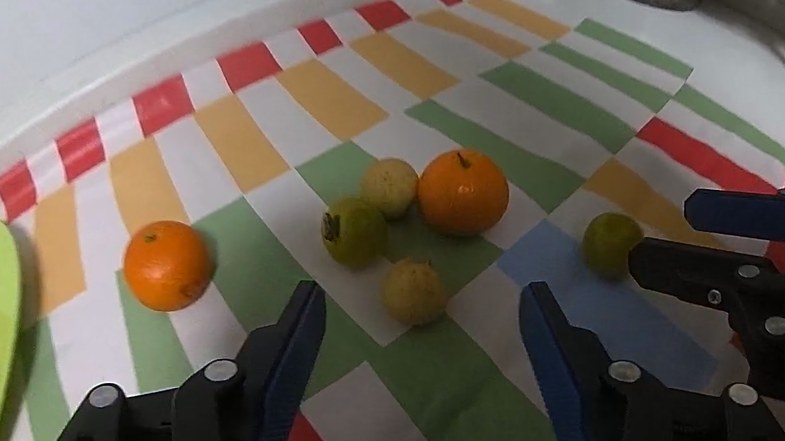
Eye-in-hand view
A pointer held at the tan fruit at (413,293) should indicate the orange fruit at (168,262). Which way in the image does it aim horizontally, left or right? left
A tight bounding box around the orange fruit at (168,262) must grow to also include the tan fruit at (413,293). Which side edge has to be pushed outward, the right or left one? right
